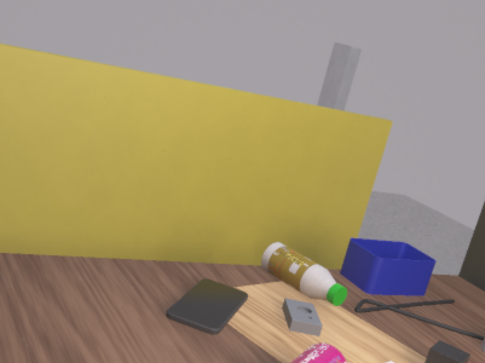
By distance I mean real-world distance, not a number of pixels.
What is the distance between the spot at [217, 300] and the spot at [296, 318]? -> 0.107 meters
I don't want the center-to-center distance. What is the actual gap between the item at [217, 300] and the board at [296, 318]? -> 0.050 meters
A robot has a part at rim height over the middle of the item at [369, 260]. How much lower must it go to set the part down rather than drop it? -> 0.061 meters
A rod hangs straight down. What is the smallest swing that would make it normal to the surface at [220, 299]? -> 0°
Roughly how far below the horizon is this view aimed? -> 13°
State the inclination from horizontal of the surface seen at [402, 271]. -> 90°
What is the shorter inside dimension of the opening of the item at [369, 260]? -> 0.082 meters
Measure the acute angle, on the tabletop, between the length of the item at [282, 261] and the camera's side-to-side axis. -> 48°
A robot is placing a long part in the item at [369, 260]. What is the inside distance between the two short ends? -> 0.128 meters
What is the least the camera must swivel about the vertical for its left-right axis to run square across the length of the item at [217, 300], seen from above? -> 13°
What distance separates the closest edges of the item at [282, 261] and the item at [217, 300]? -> 0.091 meters
